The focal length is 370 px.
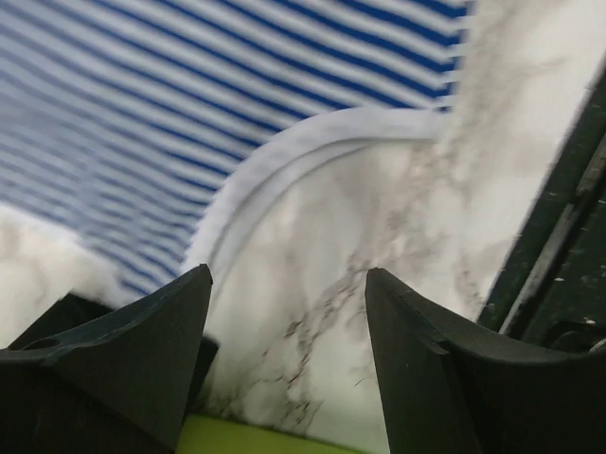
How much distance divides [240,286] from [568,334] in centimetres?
18.9

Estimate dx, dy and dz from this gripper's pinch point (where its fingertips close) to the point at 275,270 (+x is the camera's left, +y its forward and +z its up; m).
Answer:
(0.010, 0.057, -0.003)

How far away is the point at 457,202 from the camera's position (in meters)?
0.183

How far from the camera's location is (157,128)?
0.178 meters

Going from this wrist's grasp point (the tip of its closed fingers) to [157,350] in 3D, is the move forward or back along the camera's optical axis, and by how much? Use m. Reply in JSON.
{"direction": "back", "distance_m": 0.060}

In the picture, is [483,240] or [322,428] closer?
[483,240]

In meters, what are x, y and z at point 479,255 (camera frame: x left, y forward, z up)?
(-0.092, 0.194, -0.013)

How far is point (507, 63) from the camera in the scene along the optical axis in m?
0.157

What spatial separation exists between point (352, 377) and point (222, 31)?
8.08 inches

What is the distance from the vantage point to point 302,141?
176mm

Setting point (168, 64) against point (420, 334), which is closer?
point (420, 334)

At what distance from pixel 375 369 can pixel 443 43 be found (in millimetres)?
134

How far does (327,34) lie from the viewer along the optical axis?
157mm

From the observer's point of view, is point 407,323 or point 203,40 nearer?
point 407,323

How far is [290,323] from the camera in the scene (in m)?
0.220

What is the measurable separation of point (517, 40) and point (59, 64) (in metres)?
0.203

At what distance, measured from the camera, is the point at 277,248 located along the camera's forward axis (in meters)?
0.200

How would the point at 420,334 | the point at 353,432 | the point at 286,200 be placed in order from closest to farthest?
the point at 420,334, the point at 286,200, the point at 353,432

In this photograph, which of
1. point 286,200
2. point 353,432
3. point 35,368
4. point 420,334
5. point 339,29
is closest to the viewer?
point 35,368

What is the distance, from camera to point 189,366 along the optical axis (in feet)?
0.367

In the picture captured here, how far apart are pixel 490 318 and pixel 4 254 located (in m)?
0.288

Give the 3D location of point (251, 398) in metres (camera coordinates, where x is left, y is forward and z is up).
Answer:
(0.036, 0.247, -0.112)

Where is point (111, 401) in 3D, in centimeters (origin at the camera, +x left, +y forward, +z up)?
(3.4, 6.4, -3.0)

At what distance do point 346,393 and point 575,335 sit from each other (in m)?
0.139

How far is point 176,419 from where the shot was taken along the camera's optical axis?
0.101 m

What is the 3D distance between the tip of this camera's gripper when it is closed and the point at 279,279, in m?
0.060

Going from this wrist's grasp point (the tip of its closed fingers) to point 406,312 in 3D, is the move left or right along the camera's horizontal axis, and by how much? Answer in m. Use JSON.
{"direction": "right", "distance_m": 0.032}
